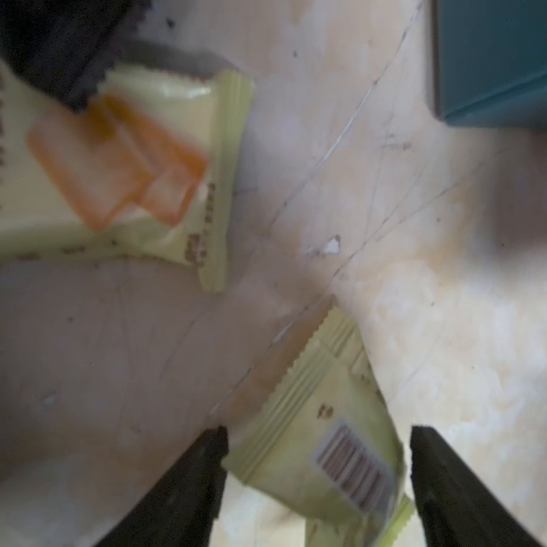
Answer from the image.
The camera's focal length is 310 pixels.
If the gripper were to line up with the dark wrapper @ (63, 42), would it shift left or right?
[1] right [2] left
2
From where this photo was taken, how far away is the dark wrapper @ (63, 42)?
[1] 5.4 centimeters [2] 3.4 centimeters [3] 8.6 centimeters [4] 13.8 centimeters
1
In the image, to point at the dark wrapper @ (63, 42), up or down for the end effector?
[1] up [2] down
1
